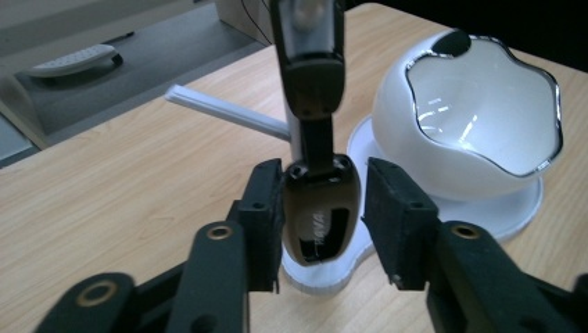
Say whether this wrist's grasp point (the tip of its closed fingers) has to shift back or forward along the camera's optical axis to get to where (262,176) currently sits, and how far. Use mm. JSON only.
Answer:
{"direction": "back", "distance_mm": 21}

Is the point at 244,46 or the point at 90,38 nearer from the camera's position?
the point at 90,38

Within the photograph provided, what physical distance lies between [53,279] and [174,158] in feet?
0.47

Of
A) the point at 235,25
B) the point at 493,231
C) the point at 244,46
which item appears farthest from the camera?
the point at 235,25

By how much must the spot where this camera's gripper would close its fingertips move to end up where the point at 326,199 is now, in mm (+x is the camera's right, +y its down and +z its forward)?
(4, 7, 17)

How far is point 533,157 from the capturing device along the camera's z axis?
214 millimetres

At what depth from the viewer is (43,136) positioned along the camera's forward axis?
1213 mm

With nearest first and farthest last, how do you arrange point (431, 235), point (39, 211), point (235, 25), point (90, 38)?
point (431, 235) → point (39, 211) → point (90, 38) → point (235, 25)

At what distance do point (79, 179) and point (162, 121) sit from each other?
10.6 centimetres

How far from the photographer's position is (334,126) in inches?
13.08

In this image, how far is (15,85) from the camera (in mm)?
1360

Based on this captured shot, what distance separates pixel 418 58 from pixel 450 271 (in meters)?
0.18

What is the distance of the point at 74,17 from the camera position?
1026 millimetres

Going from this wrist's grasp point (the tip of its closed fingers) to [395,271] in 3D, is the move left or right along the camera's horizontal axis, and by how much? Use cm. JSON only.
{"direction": "right", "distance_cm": 1.8}

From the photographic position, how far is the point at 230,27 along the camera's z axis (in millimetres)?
1760

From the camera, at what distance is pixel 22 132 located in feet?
3.62

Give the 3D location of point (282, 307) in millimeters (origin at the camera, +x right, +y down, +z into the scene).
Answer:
(-9, 101, 215)

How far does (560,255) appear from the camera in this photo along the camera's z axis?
0.23m

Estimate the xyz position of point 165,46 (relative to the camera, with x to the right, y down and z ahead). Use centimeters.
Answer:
(-71.4, -66.8, 166.3)

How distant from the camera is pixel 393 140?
215mm

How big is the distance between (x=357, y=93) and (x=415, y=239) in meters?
0.32

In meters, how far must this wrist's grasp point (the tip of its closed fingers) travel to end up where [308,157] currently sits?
0.01

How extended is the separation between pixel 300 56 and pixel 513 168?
0.694 feet

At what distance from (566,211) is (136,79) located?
5.369 feet

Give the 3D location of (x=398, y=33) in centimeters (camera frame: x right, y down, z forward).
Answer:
(16.0, -20.3, 45.9)

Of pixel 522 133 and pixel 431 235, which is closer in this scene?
pixel 431 235

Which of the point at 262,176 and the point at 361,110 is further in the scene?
the point at 361,110
